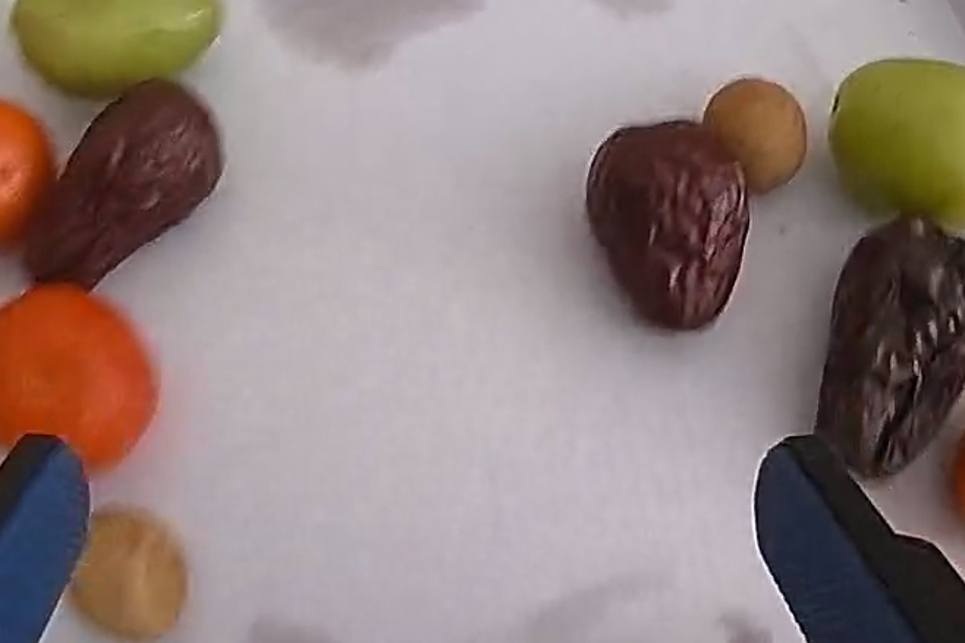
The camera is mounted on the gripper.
Prompt: Right or left: which way would the small tan fruit located at (131,574) need to move to be horizontally centred in the frame?
A: right
B: left
Response: A

Prompt: Does the small tan fruit located at (131,574) need to move down or up in the image so that it reaches the wrinkled brown date?
A: up
B: down
Response: A

Prompt: Ignoring left and right, is the green fruit located at (116,21) up or down from the small tan fruit located at (131,574) in the picture?
A: up
B: down
Response: A

